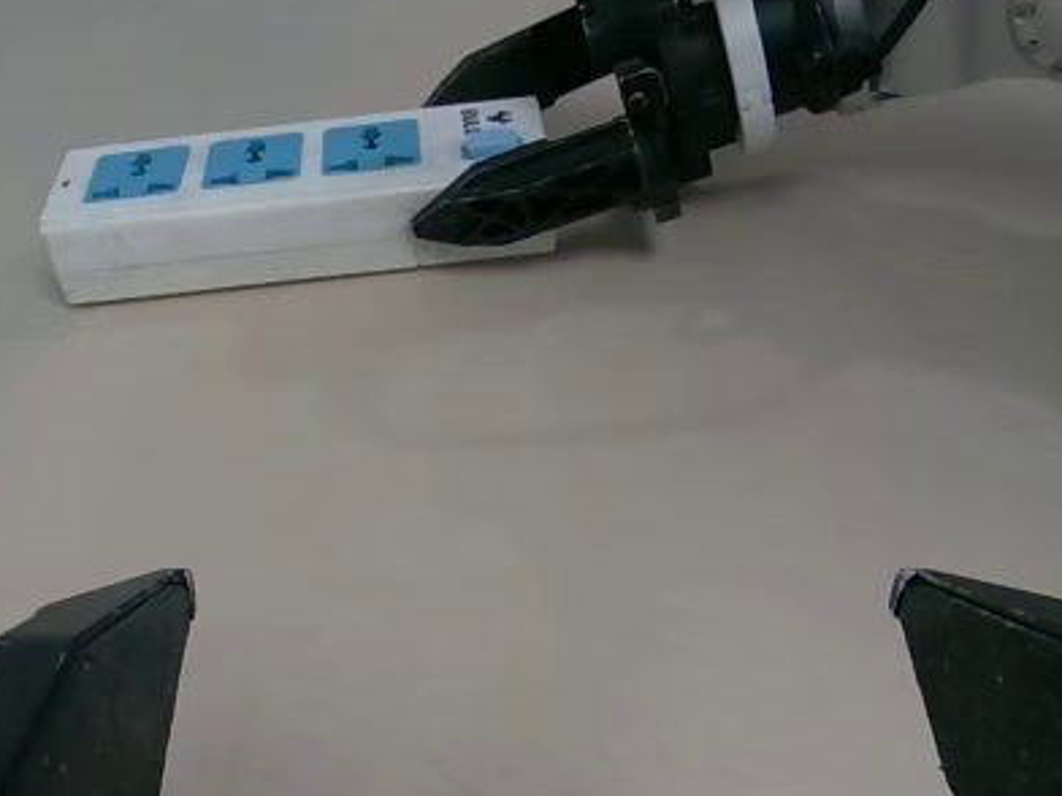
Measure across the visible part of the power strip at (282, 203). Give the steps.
Physical size ≈ 13.5 cm
Edge pixels: (42, 232), (445, 185)
Size in the image = √((445 − 42)² + (232 − 185)²) = 406 px
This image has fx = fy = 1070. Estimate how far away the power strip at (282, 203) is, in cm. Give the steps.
Distance = focal length × physical size ÷ size in the image = 1070 × 13.5 ÷ 406 = 35.6 cm
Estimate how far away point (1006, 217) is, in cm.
34.6
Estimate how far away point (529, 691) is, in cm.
24.3
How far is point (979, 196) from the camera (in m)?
0.356
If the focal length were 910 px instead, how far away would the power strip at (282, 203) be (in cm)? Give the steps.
Distance = focal length × physical size ÷ size in the image = 910 × 13.5 ÷ 406 = 30.3 cm
